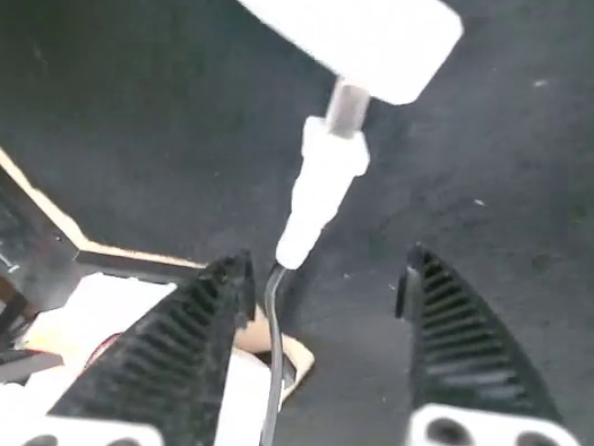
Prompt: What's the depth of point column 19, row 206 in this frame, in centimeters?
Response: 18.0 centimeters

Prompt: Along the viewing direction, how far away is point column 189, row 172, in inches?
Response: 6.4 inches

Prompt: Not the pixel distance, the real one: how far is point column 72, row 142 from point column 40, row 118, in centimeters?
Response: 1.1 centimeters

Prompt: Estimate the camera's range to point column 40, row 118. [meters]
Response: 0.156 meters

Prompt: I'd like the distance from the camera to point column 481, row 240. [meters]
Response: 0.165 meters

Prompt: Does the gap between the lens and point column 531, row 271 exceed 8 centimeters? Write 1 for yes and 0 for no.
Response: 1

